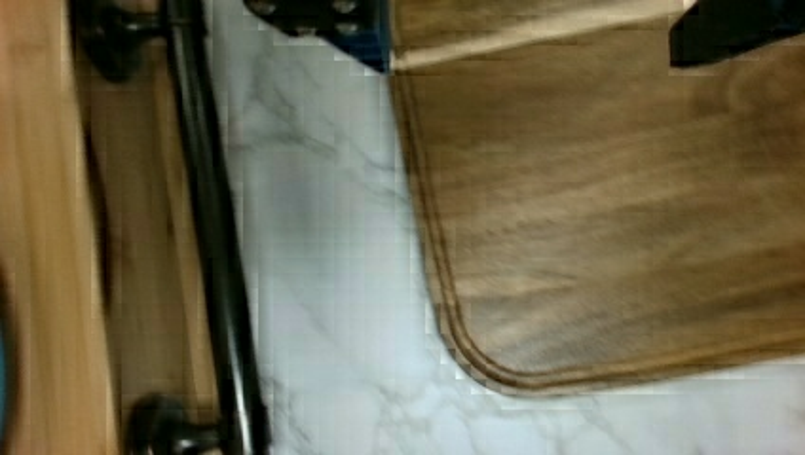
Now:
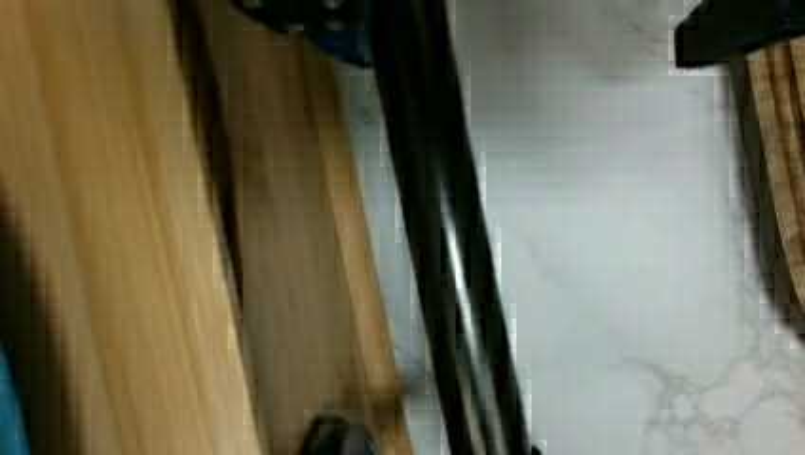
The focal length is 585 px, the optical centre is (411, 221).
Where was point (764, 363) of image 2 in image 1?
[441, 382]
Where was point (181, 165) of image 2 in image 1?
[84, 244]
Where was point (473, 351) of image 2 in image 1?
[230, 346]
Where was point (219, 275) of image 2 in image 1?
[95, 293]
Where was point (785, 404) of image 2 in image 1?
[454, 408]
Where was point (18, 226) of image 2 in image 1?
[2, 270]
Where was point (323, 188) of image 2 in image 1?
[175, 271]
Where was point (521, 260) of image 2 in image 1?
[302, 321]
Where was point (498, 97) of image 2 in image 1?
[292, 222]
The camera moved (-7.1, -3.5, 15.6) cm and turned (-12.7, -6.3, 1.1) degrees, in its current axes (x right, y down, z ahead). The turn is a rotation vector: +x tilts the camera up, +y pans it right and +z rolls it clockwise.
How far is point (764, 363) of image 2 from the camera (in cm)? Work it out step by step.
Match in image 1: (441, 382)
Lens distortion: small
With the camera's turn undone = (441, 382) rotated by (12.7, 6.3, -1.1) degrees = (506, 248)
Parallax in x = 506 - 764 = -258 px
Pixels from centre = 506 - 411 = 95 px
Depth = (focal length * move right - pixels from centre * move ahead) / parallax = (585 * (-7.1) - 95 * 15.6) / (-258) = (-4153.5 - 1482) / (-258) = -5635.5 / (-258) = 21.8 cm
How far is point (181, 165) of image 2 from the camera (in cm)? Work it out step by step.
Match in image 1: (84, 244)
Lens distortion: small
With the camera's turn undone = (84, 244) rotated by (12.7, 6.3, -1.1) degrees = (159, 121)
Parallax in y = 121 - 165 = -44 px
Pixels from centre = 121 - 221 = -100 px
Depth = (focal length * move down - pixels from centre * move ahead) / parallax = (585 * (-3.5) - (-100) * 15.6) / (-44) = (-2047.5 - (-1560)) / (-44) = -487.5 / (-44) = 11.1 cm
